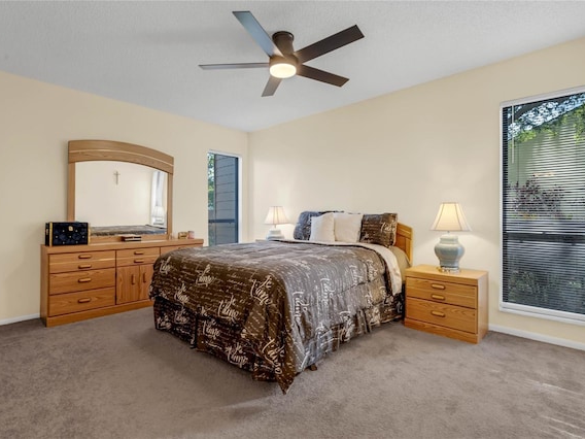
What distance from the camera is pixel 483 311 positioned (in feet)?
9.77

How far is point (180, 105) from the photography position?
423 cm

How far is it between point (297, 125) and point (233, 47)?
7.18 feet

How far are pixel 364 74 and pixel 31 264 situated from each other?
13.2 ft

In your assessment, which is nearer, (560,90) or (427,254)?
(560,90)

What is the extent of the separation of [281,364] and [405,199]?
2527 mm

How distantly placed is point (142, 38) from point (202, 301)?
2.18 metres

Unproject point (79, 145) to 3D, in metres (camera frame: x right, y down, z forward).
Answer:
(-2.40, -0.83, 3.64)

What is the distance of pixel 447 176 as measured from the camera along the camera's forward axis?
3471mm

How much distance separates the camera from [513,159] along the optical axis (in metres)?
3.08

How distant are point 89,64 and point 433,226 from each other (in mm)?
3654

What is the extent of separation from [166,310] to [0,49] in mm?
2690

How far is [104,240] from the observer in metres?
3.82

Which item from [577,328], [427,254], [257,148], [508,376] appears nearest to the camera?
[508,376]

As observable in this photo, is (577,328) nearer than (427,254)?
Yes

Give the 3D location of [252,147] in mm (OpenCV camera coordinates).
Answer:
(-687, -1234, 5635)

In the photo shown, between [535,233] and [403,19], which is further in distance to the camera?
[535,233]

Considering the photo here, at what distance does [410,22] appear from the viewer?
249 centimetres

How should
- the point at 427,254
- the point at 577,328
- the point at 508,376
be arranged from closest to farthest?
1. the point at 508,376
2. the point at 577,328
3. the point at 427,254

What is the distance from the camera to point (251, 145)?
5654 millimetres

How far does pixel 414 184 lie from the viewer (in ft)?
12.2

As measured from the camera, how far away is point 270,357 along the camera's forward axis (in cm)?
197

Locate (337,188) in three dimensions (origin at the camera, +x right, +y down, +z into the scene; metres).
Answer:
(0.60, -0.42, 4.44)
